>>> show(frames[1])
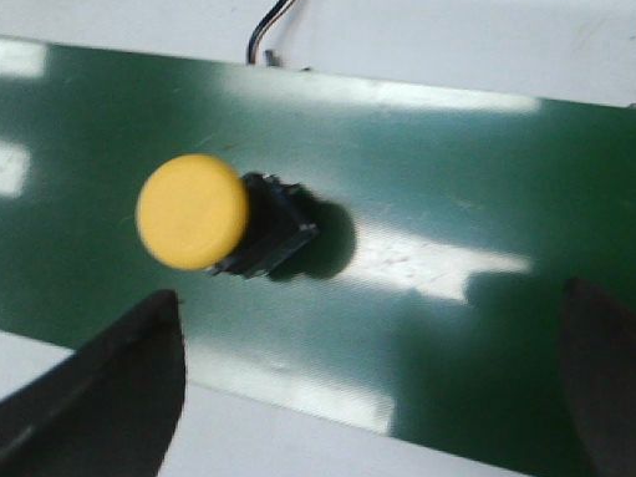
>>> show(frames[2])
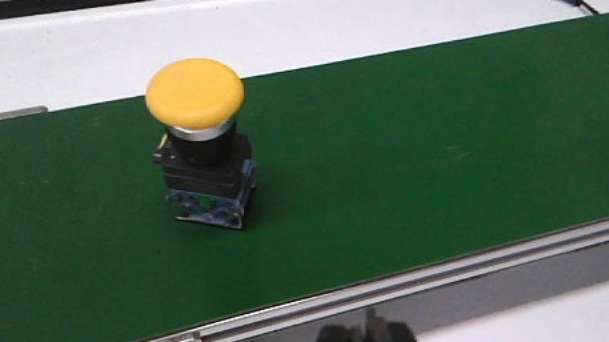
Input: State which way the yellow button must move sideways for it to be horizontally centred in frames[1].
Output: Right
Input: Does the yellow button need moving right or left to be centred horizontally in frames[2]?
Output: Right
